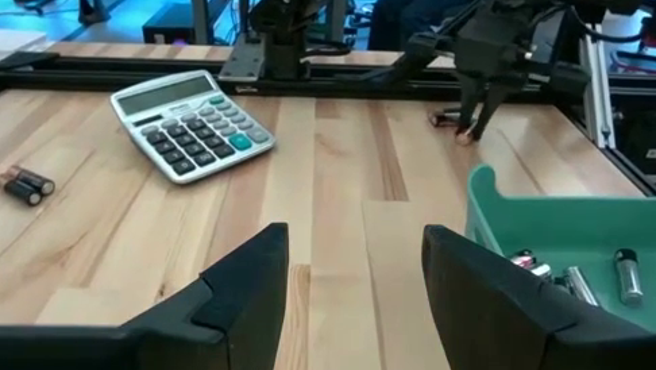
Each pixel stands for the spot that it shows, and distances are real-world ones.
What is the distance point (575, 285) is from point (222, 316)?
1.006ft

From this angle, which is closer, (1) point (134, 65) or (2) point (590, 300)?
(2) point (590, 300)

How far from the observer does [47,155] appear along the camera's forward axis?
0.436 meters

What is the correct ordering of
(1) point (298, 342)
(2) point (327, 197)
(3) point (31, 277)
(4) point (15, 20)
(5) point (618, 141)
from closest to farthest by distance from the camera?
1. (1) point (298, 342)
2. (3) point (31, 277)
3. (2) point (327, 197)
4. (5) point (618, 141)
5. (4) point (15, 20)

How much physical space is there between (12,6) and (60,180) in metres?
4.549

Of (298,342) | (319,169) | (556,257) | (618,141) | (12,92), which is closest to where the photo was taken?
(298,342)

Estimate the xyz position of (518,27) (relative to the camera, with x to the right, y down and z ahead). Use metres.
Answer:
(0.178, -0.147, 0.406)

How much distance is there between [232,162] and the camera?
0.423 metres

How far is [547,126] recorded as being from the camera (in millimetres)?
538

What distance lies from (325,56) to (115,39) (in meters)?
3.186

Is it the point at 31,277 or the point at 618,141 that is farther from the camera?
the point at 618,141

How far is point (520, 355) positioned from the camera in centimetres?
6.5

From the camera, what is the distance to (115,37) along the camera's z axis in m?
3.297

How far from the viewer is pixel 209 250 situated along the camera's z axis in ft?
1.114

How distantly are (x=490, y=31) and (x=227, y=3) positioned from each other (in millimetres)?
2411

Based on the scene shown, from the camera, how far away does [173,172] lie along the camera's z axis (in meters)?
0.402

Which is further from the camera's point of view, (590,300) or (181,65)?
(181,65)

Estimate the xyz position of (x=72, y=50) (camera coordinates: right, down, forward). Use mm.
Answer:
(-415, -218, 690)

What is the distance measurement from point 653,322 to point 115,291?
36.5 cm

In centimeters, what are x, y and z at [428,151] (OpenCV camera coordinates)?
(10.8, -3.6, 47.3)

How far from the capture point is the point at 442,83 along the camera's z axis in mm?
579

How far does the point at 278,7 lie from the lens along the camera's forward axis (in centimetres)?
50.2
